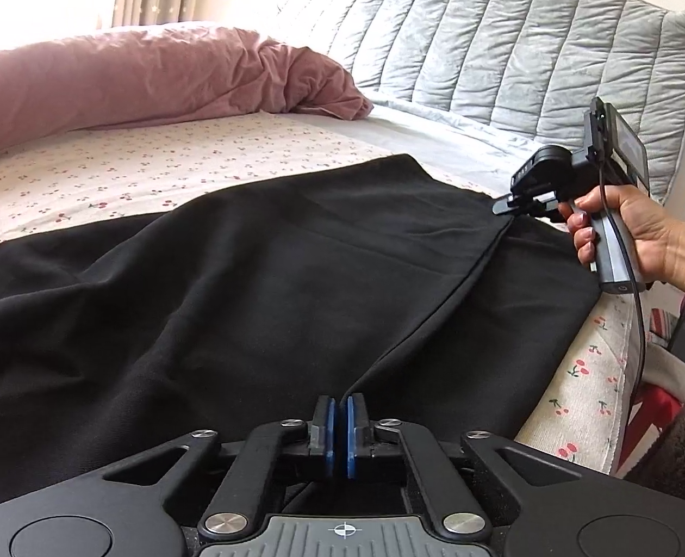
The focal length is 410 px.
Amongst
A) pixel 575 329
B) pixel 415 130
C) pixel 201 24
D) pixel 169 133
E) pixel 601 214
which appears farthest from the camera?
pixel 415 130

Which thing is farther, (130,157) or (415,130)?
(415,130)

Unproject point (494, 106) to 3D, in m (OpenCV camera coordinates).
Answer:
(0.413, -0.476, 0.986)

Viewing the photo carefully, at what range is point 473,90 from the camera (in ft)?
3.33

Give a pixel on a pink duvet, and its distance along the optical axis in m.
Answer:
[118, 76], 0.527 m

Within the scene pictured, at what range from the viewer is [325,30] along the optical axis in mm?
1327

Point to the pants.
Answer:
(475, 234)

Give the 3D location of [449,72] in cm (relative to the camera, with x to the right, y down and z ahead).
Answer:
(31.0, -61.1, 105.3)

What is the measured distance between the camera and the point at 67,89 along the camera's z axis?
0.46m

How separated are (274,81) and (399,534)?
35.25 inches

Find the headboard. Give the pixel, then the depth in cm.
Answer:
(509, 43), 93.0 cm

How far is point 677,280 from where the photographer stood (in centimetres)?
23.2

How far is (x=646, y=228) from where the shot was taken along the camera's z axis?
0.25 metres

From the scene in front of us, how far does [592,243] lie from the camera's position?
291 mm

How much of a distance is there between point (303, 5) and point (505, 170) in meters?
1.23

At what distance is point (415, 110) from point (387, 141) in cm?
47.2

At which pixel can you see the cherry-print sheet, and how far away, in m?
[90,174], 0.364 m

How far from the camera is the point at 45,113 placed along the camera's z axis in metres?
0.45

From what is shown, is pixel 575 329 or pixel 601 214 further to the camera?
pixel 601 214

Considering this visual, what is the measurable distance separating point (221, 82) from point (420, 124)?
54.7 centimetres

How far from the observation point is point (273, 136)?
2.025ft
